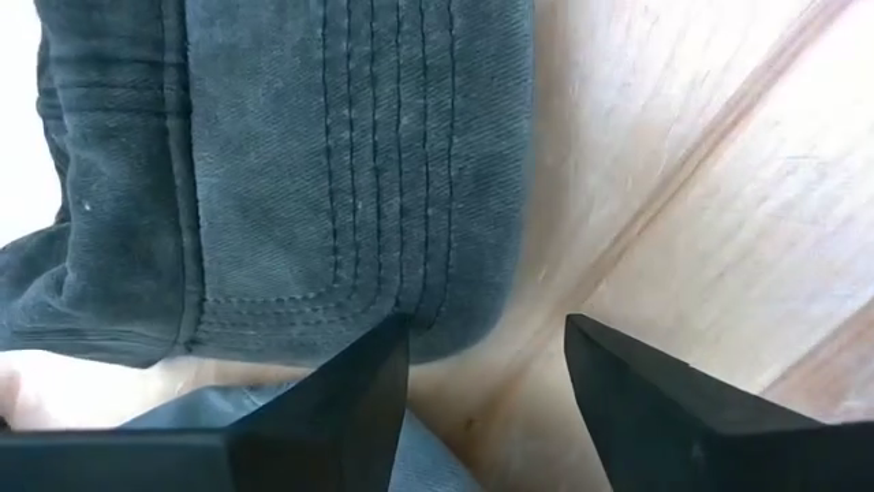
Measured against the claw, the cloth at <290, 135> lies left.
From the hand camera's perspective, the cloth at <290, 135> is offset from the gripper centerline by 1.8 in up.
